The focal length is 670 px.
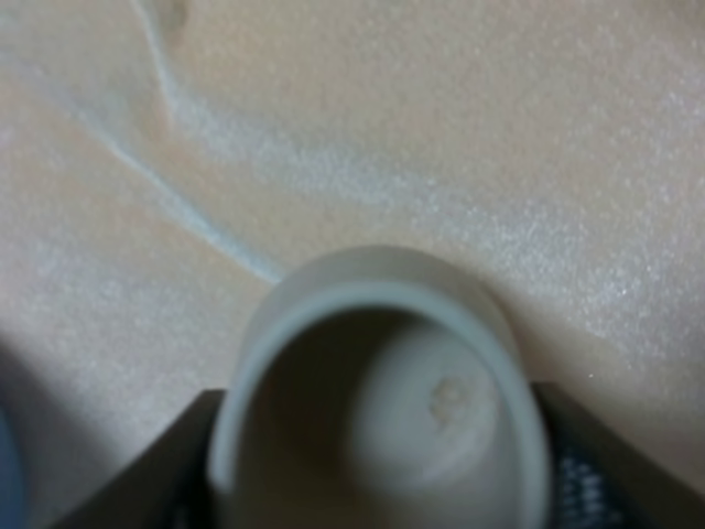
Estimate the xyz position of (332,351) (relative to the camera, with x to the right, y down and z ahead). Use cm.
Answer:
(-0.4, 1.7, 13.2)

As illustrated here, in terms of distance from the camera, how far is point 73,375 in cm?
15.3

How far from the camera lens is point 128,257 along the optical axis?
5.73 inches

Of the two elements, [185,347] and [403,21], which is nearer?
[403,21]

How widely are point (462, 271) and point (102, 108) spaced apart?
81 mm

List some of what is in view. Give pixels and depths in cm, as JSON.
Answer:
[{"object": "cup", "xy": [380, 376], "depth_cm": 13.2}]

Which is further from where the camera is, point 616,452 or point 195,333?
point 195,333

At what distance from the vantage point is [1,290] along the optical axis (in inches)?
5.91

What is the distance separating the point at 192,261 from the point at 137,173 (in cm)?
2.1

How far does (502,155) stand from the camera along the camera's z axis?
13.3 cm

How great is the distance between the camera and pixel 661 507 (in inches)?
2.93

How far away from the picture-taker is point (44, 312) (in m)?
0.150

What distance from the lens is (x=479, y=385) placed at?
12.9 cm

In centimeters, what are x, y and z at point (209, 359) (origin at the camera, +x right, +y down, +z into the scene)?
(-3.2, 2.1, 14.9)

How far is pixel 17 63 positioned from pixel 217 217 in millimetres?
51

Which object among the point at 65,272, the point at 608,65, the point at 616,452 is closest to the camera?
the point at 616,452

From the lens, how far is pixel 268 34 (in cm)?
13.2

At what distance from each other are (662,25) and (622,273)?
4.7cm
